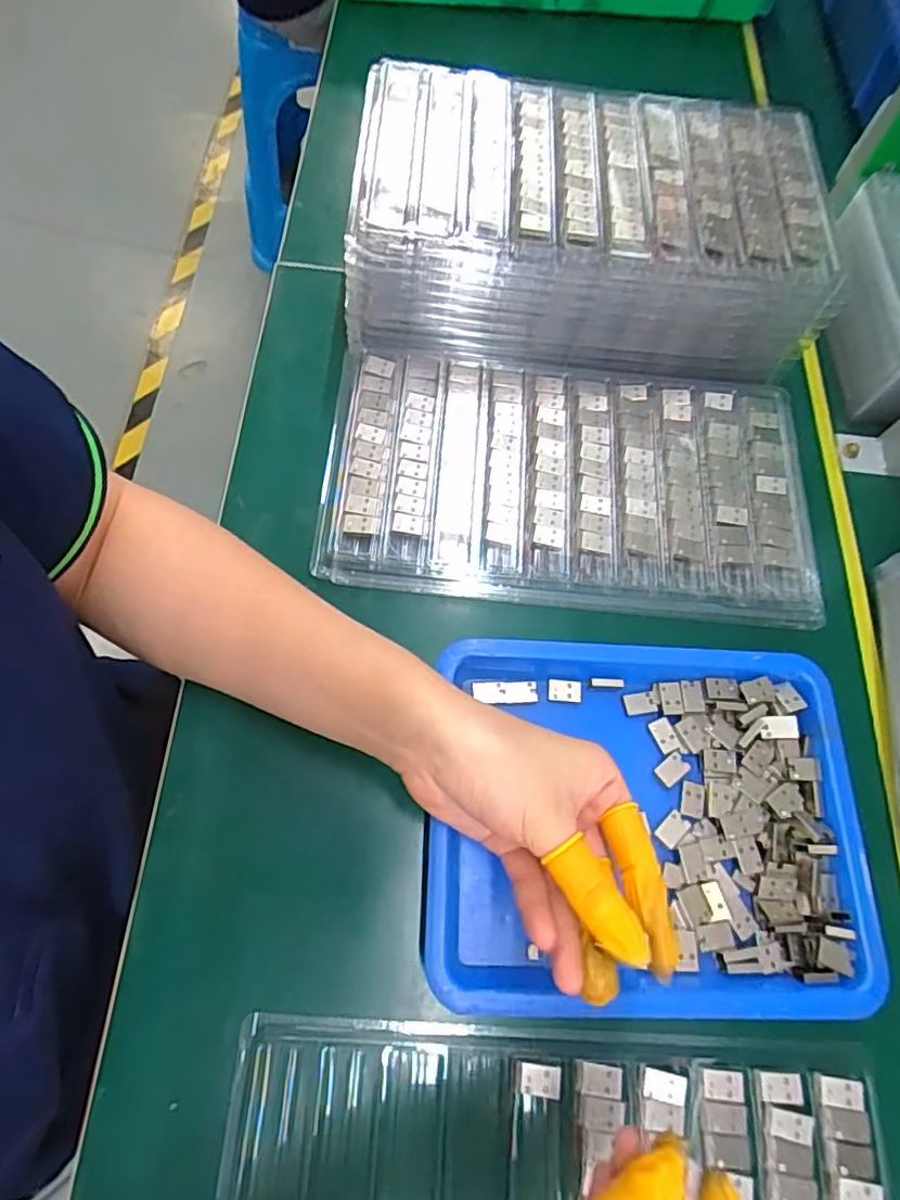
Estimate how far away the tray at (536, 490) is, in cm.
40.0
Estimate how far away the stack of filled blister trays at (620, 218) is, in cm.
42.2
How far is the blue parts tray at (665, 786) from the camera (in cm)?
32.4
